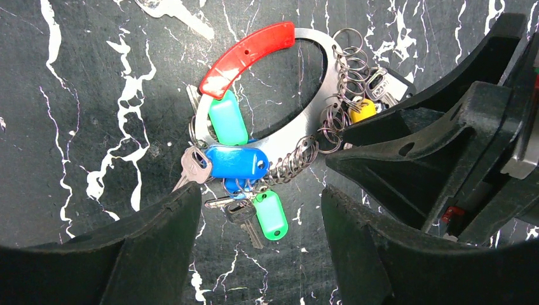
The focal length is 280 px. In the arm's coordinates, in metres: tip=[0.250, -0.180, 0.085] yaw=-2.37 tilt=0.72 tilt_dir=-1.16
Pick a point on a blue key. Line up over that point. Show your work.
Blue key: pixel (240, 163)
Spot straight below the gripper: (240, 166)
Offset right in the image ≈ 0.000 m
Offset up in the image ≈ 0.001 m
Image right, in the arm's axes = (cos(yaw), sin(yaw)) = (cos(-2.37), sin(-2.37)) = (-0.717, -0.697)
Image up, in the arm's axes = (-sin(yaw), cos(yaw)) = (0.697, -0.717)
Move = offset right · image right + offset up · image up = 0.000 · (-0.717, -0.697) + 0.001 · (0.697, -0.717) = (0.001, -0.001) m
Target = tip + move = (0.250, -0.180) + (0.001, -0.001) = (0.251, -0.181) m
Distance to move = √(0.001² + (-0.001)²) = 0.001 m
Lined up before moving (within 0.02 m)? 0.001 < 0.02, so yes
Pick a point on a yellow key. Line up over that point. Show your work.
Yellow key: pixel (367, 108)
Spot straight below the gripper: (240, 166)
Offset right in the image ≈ 0.113 m
Offset up in the image ≈ 0.038 m
Image right, in the arm's axes = (cos(yaw), sin(yaw)) = (cos(-2.37), sin(-2.37)) = (-0.717, -0.697)
Image up, in the arm's axes = (-sin(yaw), cos(yaw)) = (0.697, -0.717)
Move = offset right · image right + offset up · image up = 0.113 · (-0.717, -0.697) + 0.038 · (0.697, -0.717) = (-0.055, -0.106) m
Target = tip + move = (0.250, -0.180) + (-0.055, -0.106) = (0.195, -0.286) m
Distance to move = √((-0.055)² + (-0.106)²) = 0.119 m
Lined up before moving (within 0.02 m)? 0.119 ≥ 0.02, so no
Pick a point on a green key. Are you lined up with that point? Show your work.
Green key: pixel (270, 213)
Spot straight below the gripper: (240, 166)
Offset right in the image ≈ 0.028 m
Offset up in the image ≈ -0.047 m
Image right, in the arm's axes = (cos(yaw), sin(yaw)) = (cos(-2.37), sin(-2.37)) = (-0.717, -0.697)
Image up, in the arm's axes = (-sin(yaw), cos(yaw)) = (0.697, -0.717)
Move = offset right · image right + offset up · image up = 0.028 · (-0.717, -0.697) + (-0.047) · (0.697, -0.717) = (-0.053, 0.014) m
Target = tip + move = (0.250, -0.180) + (-0.053, 0.014) = (0.197, -0.166) m
Distance to move = √((-0.053)² + 0.014²) = 0.055 m
Lined up (within 0.02 m)? 0.055 ≥ 0.02, so no
